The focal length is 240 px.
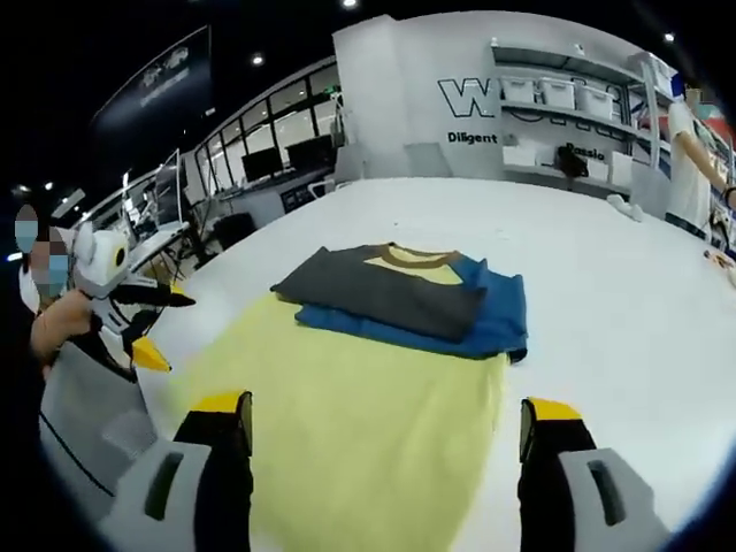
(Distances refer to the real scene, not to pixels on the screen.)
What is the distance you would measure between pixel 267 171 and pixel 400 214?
106.13 inches

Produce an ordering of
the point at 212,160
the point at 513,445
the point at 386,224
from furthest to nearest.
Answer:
the point at 212,160 > the point at 386,224 > the point at 513,445

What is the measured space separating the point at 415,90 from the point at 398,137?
0.61 metres

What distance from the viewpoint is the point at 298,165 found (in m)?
3.20

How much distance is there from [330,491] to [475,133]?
9.066 ft

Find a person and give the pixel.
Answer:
[696, 161]

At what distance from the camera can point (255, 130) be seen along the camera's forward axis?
138.13 inches

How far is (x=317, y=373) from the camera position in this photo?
0.759ft

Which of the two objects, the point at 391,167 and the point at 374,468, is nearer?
the point at 374,468

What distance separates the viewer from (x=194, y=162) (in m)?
4.24

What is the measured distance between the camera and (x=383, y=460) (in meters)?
0.15

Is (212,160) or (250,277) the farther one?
(212,160)

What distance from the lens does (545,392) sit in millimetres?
167

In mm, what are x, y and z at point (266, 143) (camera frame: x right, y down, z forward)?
(-2176, -2725, 3596)

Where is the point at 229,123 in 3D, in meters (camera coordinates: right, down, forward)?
(-3.294, -3.552, 3.558)

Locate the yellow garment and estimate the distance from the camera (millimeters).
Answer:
[345,426], 180 millimeters

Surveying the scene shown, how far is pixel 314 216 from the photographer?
2.323 ft

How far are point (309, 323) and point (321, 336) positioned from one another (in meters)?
0.03

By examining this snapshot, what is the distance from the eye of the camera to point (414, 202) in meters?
0.68
